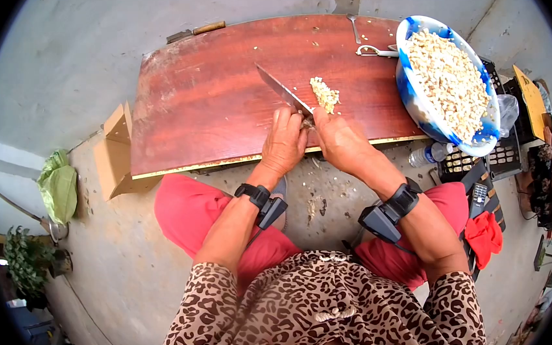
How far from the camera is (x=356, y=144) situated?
268 millimetres

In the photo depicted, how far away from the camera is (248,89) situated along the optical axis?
16.90 inches

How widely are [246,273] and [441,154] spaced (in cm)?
68.3

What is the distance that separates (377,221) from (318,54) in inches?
16.00

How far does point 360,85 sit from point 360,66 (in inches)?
2.36

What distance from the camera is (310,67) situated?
1.385 feet

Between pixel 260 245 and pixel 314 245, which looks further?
pixel 314 245

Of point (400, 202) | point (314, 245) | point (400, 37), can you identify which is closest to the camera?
point (400, 202)

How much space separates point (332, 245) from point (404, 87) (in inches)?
21.12

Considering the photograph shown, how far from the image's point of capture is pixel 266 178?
0.360 metres

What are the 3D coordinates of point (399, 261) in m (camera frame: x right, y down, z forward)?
(0.233, 0.171, 0.298)

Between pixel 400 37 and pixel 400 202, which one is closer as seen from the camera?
pixel 400 202

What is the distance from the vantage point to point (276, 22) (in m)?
0.441

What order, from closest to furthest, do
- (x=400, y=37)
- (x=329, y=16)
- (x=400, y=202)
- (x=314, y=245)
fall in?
(x=400, y=202) < (x=400, y=37) < (x=329, y=16) < (x=314, y=245)

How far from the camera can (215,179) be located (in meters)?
0.720

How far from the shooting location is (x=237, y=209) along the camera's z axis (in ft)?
1.079

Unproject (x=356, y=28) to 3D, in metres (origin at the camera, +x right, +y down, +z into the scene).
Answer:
(0.226, -0.408, 0.421)

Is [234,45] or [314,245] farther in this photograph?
[314,245]

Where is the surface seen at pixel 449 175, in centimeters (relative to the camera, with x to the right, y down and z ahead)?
(71.5, 1.6, 59.4)

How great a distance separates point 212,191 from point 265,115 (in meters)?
0.198

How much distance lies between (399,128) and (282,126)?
287 mm

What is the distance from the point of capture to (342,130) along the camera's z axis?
275 mm

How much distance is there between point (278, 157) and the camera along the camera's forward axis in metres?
0.368
